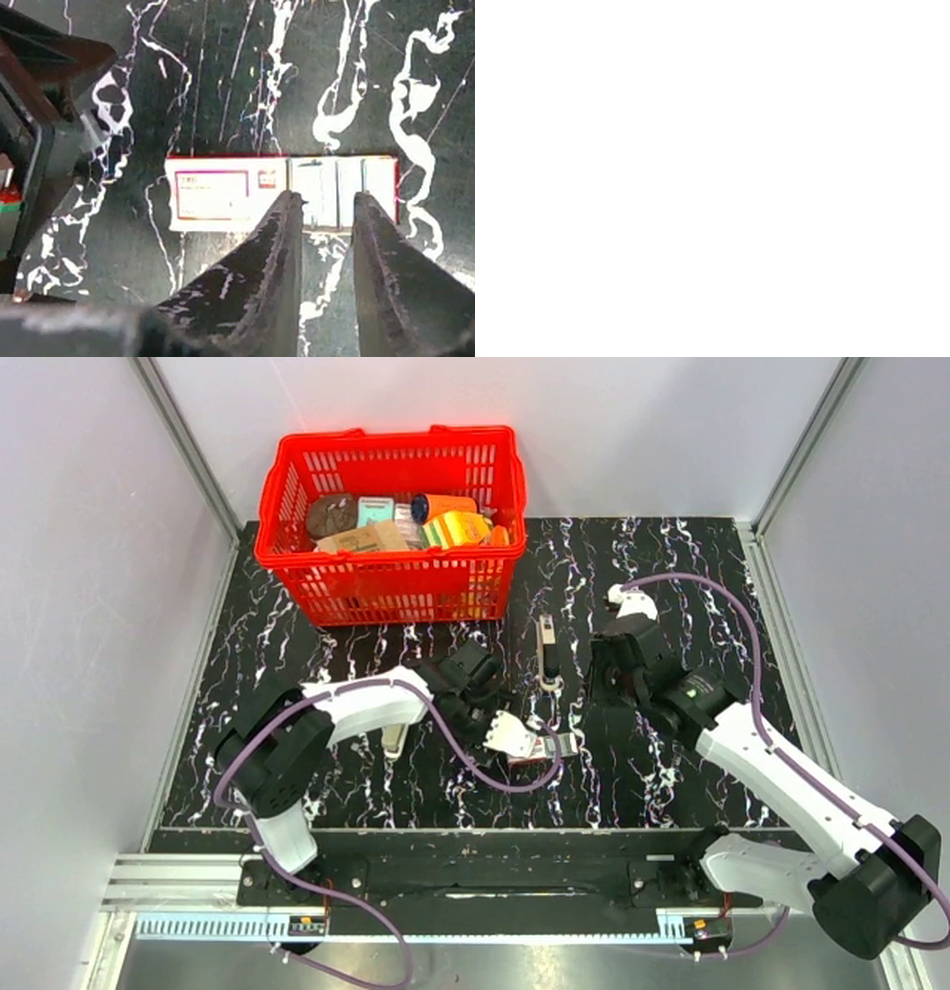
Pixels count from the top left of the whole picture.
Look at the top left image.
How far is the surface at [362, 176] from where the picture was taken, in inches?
12.2 in
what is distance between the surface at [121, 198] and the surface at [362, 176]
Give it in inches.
5.5 in
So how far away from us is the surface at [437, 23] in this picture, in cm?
29.0 cm
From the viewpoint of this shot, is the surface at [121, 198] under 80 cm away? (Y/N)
Y
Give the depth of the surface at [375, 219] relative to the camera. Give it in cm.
12.0 cm
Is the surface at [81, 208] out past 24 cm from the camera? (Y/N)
Y
